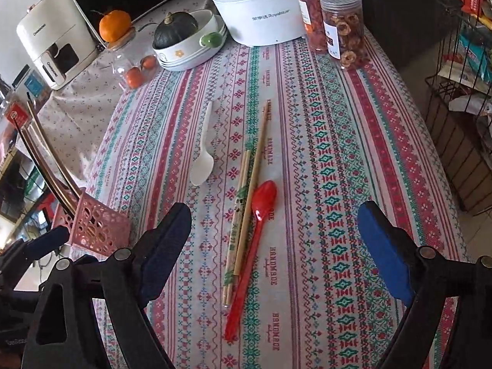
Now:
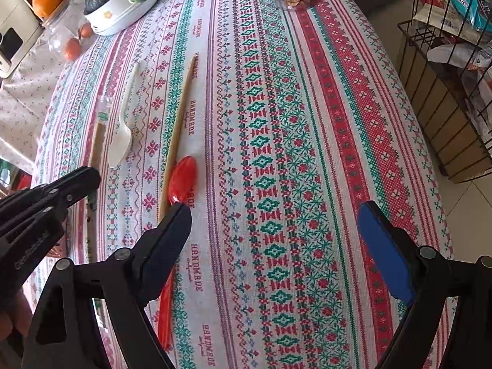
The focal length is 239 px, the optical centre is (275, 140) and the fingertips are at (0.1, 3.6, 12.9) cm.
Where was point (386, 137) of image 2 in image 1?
[417, 168]
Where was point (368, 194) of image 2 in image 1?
[405, 207]
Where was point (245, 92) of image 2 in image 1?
[314, 134]
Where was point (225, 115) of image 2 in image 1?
[298, 151]
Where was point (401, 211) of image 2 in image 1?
[428, 218]
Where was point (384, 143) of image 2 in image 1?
[416, 173]
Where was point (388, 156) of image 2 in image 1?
[418, 181]
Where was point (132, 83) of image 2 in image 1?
[209, 118]
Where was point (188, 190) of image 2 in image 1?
[269, 206]
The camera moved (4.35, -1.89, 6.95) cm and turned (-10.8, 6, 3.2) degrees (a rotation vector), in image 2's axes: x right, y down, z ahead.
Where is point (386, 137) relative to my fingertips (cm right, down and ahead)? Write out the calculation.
Match in image 1: (417, 168)
Lens distortion: too large to triangulate
Depth by eye ≈ 17.0 cm
Right of the camera ≈ 8.5 cm
Down from the camera ≈ -0.3 cm
Offset = (right, down, depth) − fingertips = (8.5, -0.3, 17.0) − (0.1, 3.6, 12.9) = (8.4, -3.9, 4.1) cm
Between the fingers? no
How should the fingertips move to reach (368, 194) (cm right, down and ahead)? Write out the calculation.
Match in image 1: (405, 207)
Lens distortion: too large to triangulate
Depth by eye ≈ 15.7 cm
Right of the camera ≈ 6.6 cm
Down from the camera ≈ 3.8 cm
Offset = (right, down, depth) − fingertips = (6.6, 3.8, 15.7) − (0.1, 3.6, 12.9) = (6.5, 0.2, 2.8) cm
Between the fingers? no
